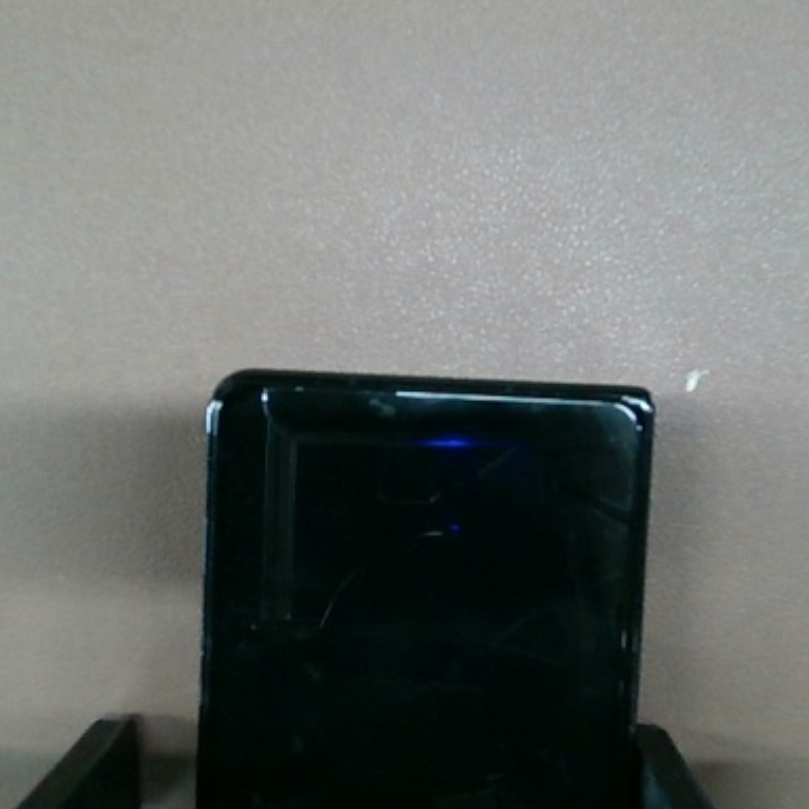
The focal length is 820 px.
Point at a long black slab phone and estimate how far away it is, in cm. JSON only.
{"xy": [426, 593], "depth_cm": 12.5}
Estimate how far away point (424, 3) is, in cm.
13.1
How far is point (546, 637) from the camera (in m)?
0.125
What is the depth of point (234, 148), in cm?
13.3
